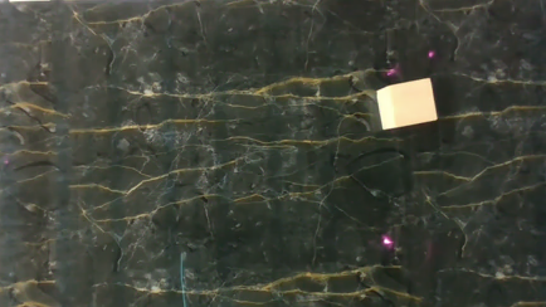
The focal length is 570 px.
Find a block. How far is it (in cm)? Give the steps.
Position in the image: (405, 100)
Endpoints: (379, 109), (432, 99)
Size in the image = sqrt((432 - 379)^2 + (109 - 99)^2) = 54 px
Physical size: about 3.7 cm
Distance = focal length * physical size / size in the image = 570 * 3.7 / 54 = 39.1 cm
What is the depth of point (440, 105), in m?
0.43
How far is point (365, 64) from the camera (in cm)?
42.8
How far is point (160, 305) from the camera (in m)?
0.42
